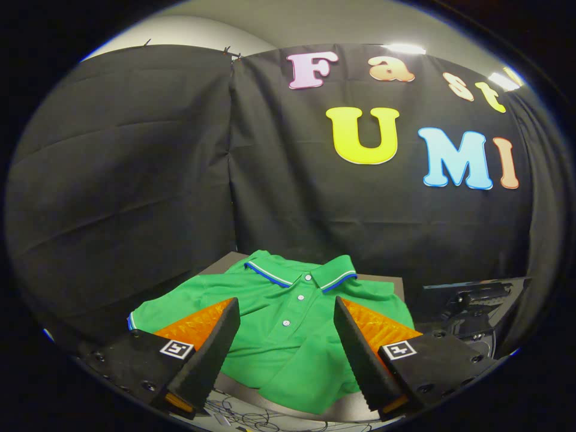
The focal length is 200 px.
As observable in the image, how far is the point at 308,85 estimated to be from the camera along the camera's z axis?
0.77 m

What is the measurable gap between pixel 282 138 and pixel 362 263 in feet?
2.44

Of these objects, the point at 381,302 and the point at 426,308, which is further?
the point at 426,308

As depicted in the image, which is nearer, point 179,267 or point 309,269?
point 309,269

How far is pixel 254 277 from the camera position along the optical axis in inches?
11.78

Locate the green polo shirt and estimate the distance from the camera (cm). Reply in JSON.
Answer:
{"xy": [287, 324], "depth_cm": 21.0}

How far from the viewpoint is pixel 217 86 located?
2.418 feet

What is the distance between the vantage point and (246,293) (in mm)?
264

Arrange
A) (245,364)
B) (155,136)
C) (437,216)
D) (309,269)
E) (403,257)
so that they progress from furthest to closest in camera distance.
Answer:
(403,257), (437,216), (155,136), (309,269), (245,364)

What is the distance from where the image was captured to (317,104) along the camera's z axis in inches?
30.58

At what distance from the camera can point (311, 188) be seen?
846 mm

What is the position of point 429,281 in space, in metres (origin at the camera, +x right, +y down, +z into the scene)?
(0.677, 0.348, 0.708)

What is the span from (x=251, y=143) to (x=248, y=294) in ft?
2.58

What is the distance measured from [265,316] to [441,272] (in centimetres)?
89.6

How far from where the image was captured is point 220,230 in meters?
0.86

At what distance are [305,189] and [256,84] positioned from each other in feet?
2.32

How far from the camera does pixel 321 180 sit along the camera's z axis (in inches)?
32.55

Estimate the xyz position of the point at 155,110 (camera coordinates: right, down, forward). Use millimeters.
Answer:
(-527, -490, 529)

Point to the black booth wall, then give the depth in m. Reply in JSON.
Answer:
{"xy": [143, 180], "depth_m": 0.564}
